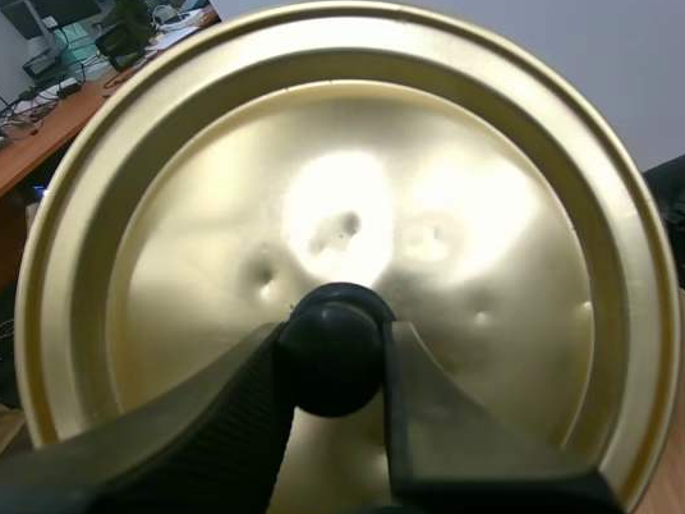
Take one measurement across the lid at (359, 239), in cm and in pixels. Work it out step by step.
True span ≈ 18.3 cm
Endpoints: (42, 205), (672, 273)
Apparent span = √((672 − 42)² + (273 − 205)²) = 634 px
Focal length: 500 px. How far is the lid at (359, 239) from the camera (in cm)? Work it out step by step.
Distance from the camera = focal length × true span / apparent span = 500 × 18.3 / 634 = 14.4 cm
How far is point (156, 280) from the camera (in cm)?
15.2
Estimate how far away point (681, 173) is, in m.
0.276
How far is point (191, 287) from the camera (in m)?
0.152
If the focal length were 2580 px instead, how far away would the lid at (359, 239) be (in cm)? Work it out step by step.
Distance from the camera = focal length × true span / apparent span = 2580 × 18.3 / 634 = 74.5 cm
